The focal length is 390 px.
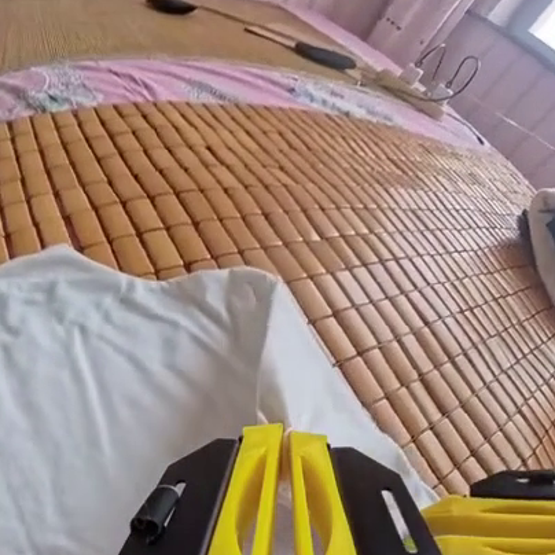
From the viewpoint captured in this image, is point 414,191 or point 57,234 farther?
point 414,191

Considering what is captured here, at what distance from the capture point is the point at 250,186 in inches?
16.87

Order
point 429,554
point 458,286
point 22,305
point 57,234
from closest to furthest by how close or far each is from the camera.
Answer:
point 429,554
point 22,305
point 57,234
point 458,286

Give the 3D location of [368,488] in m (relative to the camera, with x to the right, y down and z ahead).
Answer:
(0.023, 0.050, 0.083)

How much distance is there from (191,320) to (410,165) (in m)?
0.538

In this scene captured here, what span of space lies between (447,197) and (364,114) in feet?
0.821

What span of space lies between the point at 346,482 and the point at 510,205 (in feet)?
3.020

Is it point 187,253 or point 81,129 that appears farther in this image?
point 81,129

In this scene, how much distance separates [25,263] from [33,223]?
0.062 m

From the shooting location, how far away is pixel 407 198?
57.0 centimetres

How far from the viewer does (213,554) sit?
64mm

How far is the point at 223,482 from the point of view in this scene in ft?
0.277

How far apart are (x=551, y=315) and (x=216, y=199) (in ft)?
1.774

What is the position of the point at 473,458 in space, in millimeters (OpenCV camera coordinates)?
(175, 146, 286)

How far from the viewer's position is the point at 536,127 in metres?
1.462

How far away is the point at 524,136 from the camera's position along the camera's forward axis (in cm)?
149.9

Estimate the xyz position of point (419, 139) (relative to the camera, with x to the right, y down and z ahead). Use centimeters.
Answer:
(29.3, -31.5, 81.5)

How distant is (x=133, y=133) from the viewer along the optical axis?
0.434 m

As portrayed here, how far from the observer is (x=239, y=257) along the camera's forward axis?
34.6 centimetres

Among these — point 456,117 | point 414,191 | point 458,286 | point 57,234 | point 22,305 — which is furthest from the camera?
point 456,117

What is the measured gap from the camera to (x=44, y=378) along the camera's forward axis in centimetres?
21.0

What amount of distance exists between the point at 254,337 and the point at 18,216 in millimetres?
229
